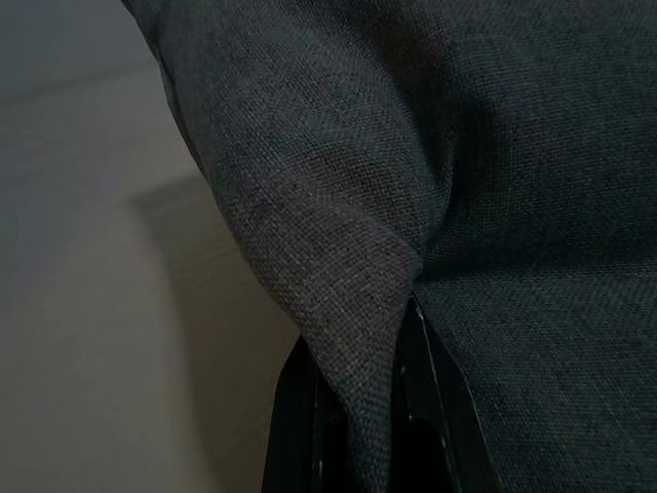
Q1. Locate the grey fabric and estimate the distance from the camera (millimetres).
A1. [461, 153], 89 mm

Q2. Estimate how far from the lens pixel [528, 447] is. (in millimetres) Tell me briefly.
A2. Pixel [528, 447] sits about 75 mm away.

